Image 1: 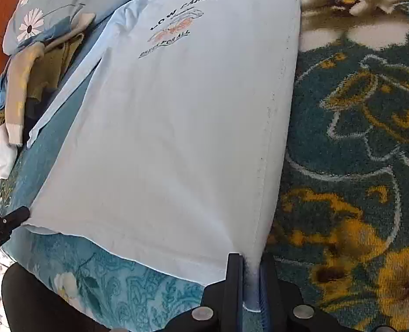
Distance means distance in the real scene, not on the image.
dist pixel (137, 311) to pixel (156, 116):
16 centimetres
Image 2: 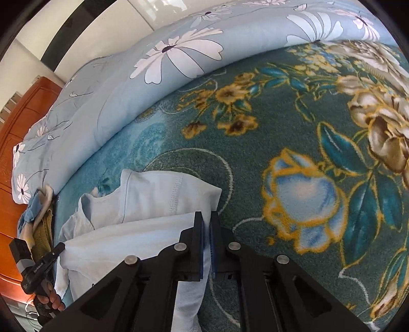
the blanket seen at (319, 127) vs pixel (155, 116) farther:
pixel (155, 116)
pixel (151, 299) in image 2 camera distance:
4 centimetres
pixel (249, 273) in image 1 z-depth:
12 centimetres
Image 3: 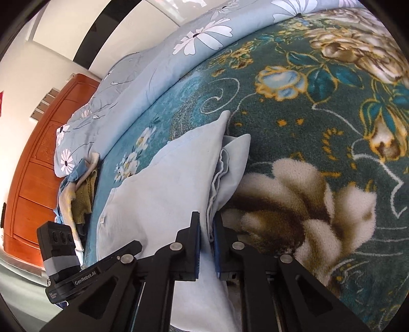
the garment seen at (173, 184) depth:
19 centimetres
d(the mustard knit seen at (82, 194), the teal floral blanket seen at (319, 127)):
75 centimetres
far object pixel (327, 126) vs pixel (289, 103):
pixel (289, 103)
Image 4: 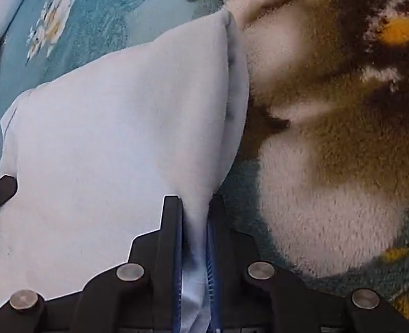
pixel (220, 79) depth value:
11 centimetres
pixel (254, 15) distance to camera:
13 centimetres
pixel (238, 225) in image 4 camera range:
12 centimetres
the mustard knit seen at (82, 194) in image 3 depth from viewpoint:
51 centimetres
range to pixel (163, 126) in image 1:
22 centimetres
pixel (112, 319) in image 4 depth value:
7 centimetres
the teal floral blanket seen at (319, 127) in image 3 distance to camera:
11 centimetres
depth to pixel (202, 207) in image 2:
13 centimetres
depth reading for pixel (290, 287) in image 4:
8 centimetres
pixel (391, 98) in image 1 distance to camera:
12 centimetres
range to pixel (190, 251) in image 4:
11 centimetres
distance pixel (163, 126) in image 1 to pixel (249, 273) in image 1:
15 centimetres
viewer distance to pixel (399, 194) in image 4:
8 centimetres
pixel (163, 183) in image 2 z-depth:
16 centimetres
